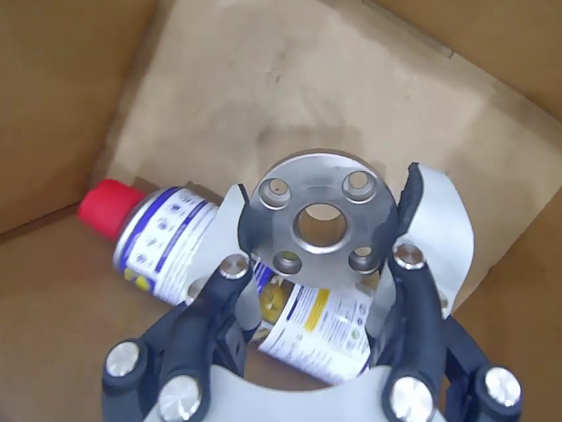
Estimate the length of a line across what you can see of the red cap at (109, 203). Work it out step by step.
Physical span ≈ 3.2 cm
Edge pixels: (93, 229), (123, 183)
Span in the image = √((123 − 93)² + (229 − 183)²) = 55 px
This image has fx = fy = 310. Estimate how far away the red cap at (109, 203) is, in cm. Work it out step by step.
Distance from the camera = focal length × physical span ÷ span in the image = 310 × 3.2 ÷ 55 = 18.0 cm
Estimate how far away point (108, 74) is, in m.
0.183
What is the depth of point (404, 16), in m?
0.177
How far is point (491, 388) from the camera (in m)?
0.065
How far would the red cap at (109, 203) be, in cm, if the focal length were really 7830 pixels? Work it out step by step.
Distance from the camera = focal length × physical span ÷ span in the image = 7830 × 3.2 ÷ 55 = 455.6 cm
